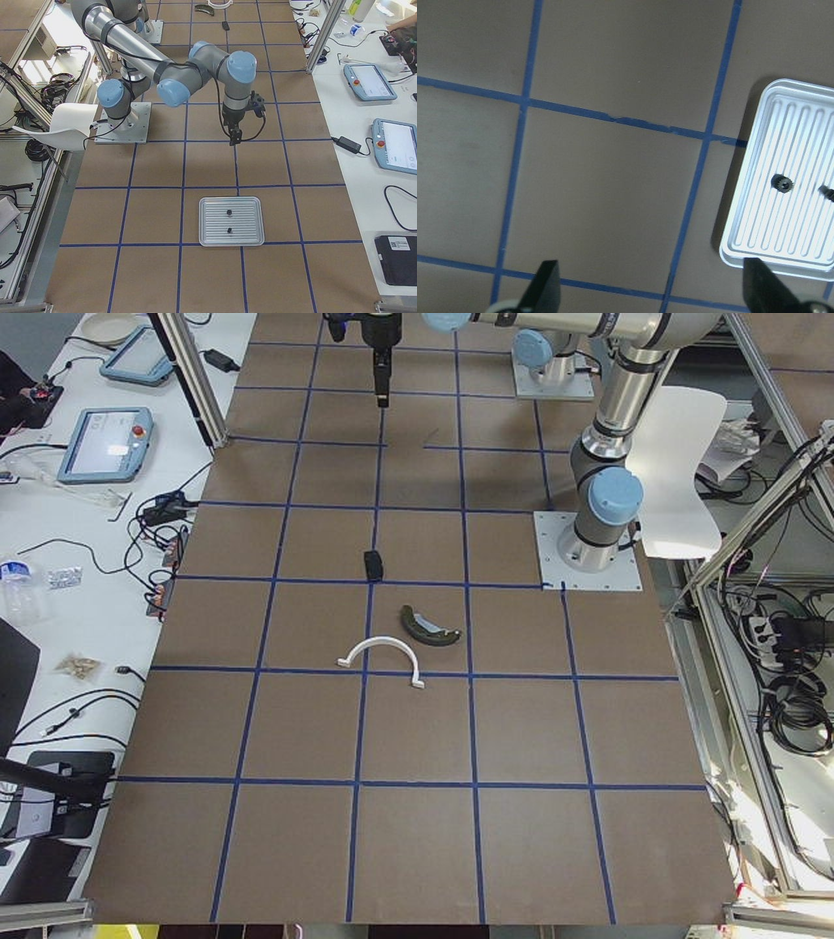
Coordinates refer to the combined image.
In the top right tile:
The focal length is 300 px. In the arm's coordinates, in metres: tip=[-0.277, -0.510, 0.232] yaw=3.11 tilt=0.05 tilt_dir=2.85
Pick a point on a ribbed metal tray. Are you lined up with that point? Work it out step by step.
Ribbed metal tray: pixel (762, 215)
Going straight down, the gripper lands at: (627, 177)
Offset right in the picture ≈ 0.186 m
Offset up in the picture ≈ -0.060 m
Picture right, in the arm's axes = (cos(yaw), sin(yaw)) = (cos(3.11), sin(3.11)) = (-1.000, 0.032)
Picture up, in the arm's axes = (-sin(yaw), cos(yaw)) = (-0.032, -1.000)
Move = offset right * picture right + offset up * picture up = 0.186 * (-1.000, 0.032) + (-0.060) * (-0.032, -1.000) = (-0.184, 0.066) m
Target = tip + move = (-0.277, -0.510) + (-0.184, 0.066) = (-0.461, -0.444) m
Distance to move = sqrt((-0.184)^2 + 0.066^2) = 0.195 m
Lined up (within 0.02 m)? 0.195 >= 0.02, so no
